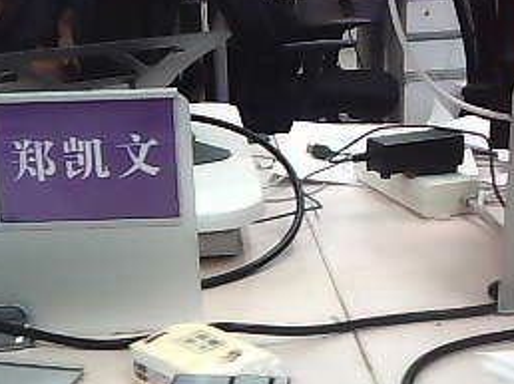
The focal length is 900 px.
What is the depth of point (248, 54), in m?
3.38
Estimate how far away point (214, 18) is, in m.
3.39
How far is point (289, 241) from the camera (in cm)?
75.7
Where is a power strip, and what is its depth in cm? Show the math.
Position in the image: (433, 195)
Edge pixels: (382, 192), (477, 198)
Apparent span = √((477 - 382)² + (198 - 192)²) = 95 px
Physical span ≈ 9.2 cm
Depth = focal length · physical span / apparent span = 900 · 9.2 / 95 = 87.2 cm
